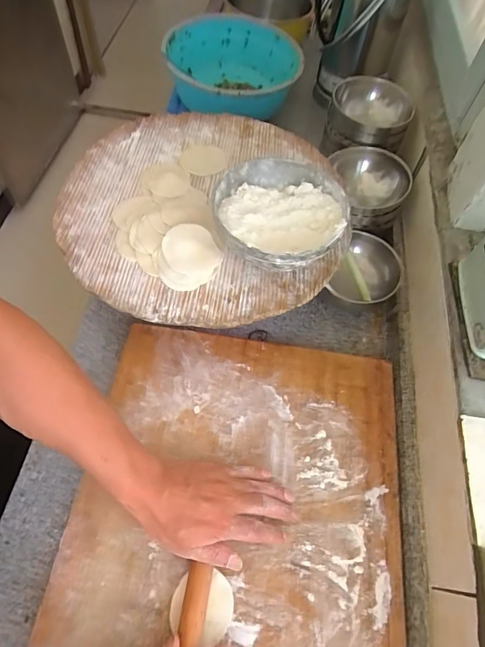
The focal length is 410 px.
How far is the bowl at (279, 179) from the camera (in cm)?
54.6
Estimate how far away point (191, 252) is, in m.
0.531
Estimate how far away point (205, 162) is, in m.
0.652
